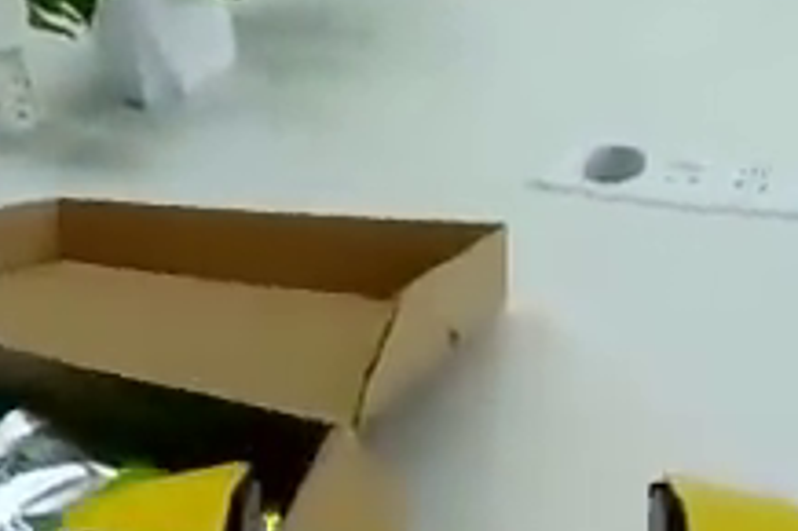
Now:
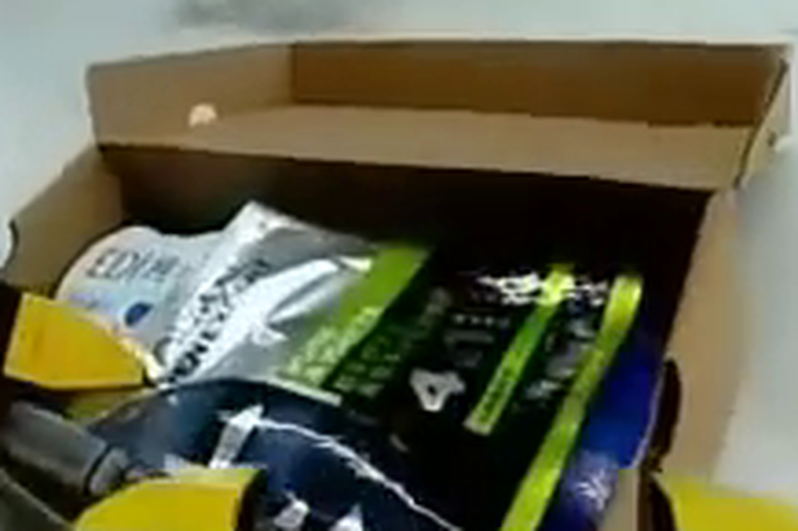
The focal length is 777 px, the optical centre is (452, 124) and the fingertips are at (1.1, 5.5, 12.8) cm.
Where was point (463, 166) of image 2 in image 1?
[151, 379]
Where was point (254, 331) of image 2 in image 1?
[6, 522]
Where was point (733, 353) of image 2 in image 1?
out of view
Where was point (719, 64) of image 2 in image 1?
[431, 242]
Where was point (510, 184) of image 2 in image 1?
[190, 397]
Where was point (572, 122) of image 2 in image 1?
[303, 294]
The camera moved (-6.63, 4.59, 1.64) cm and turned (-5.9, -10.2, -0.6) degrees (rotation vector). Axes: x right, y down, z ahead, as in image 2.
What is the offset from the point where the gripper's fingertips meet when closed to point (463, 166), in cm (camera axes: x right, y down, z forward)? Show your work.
In image 1: (151, 379)
Lens distortion: too large to triangulate
Depth ≈ 24.9 cm
Right of the camera = (x − centre x) × depth ÷ focal length = (463 − 452) × 24.9 ÷ 777 = 0.4 cm
Down from the camera = (y − centre y) × depth ÷ focal length = (166 − 124) × 24.9 ÷ 777 = 1.3 cm
Offset = (right, down, depth) − fingertips = (0.4, 1.3, 24.9) − (1.1, 5.5, 12.8) = (-0.7, -4.2, 12.1) cm
Between the fingers? no
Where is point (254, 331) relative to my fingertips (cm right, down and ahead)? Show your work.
In image 1: (6, 522)
Lens distortion: too large to triangulate
Depth ≈ 24.1 cm
Right of the camera ≈ -6.5 cm
Down from the camera ≈ 6.8 cm
Offset = (right, down, depth) − fingertips = (-6.5, 6.8, 24.1) − (1.1, 5.5, 12.8) = (-7.6, 1.3, 11.3) cm
Between the fingers? no
